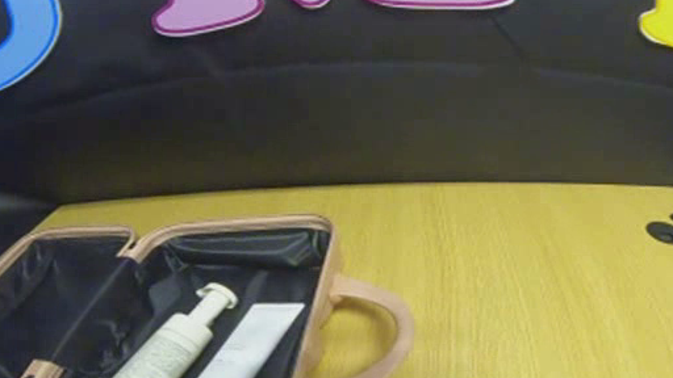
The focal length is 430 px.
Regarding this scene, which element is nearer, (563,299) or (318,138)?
(563,299)

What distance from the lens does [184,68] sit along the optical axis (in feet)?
1.475

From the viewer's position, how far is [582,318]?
1.072 feet

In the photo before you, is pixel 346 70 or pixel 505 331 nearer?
pixel 505 331

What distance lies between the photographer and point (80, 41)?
1.361 feet

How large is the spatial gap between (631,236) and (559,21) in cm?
29.8

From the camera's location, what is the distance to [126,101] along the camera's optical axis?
47.3 cm

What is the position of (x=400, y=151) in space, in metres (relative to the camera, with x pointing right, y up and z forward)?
(0.079, 0.055, 0.523)

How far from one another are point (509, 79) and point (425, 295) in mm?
292

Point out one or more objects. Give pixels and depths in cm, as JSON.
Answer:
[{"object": "white pump bottle", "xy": [166, 353], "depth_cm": 31.3}]

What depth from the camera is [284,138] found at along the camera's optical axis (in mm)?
515

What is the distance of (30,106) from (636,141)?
817 millimetres

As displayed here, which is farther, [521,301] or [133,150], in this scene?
[133,150]

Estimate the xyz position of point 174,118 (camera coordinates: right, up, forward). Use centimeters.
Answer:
(-19.9, 10.6, 49.3)

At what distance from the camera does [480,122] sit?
48.3cm

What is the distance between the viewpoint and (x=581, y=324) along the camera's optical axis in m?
0.320

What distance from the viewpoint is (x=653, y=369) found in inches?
10.19

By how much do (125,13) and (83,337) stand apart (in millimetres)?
394
